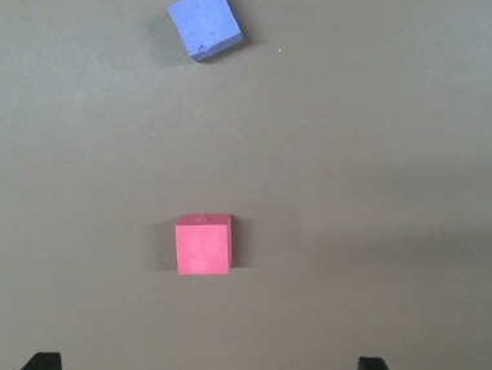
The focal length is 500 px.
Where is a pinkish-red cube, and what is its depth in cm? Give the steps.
Position in the image: (202, 234)
Edge pixels: (176, 243), (230, 243)
Size in the image = 230 − 176 = 54 px
Real size ≈ 6.3 cm
Distance = focal length × real size / size in the image = 500 × 6.3 / 54 = 58.3 cm
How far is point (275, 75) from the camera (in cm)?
60.2
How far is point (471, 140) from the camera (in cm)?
60.5
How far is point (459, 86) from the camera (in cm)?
59.5
